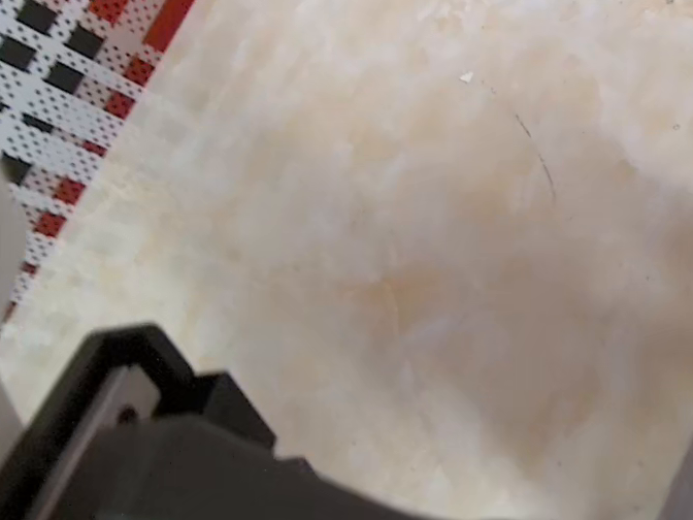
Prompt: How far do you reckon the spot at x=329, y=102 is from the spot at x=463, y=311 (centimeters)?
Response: 16.4 centimeters.

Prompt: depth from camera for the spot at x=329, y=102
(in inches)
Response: 15.4 inches.

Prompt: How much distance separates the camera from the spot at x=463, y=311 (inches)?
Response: 10.6 inches.

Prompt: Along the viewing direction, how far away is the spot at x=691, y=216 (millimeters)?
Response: 204 millimeters.

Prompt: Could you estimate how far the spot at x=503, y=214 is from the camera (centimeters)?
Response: 26.7 centimeters.

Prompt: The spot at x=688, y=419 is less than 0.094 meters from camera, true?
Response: No.

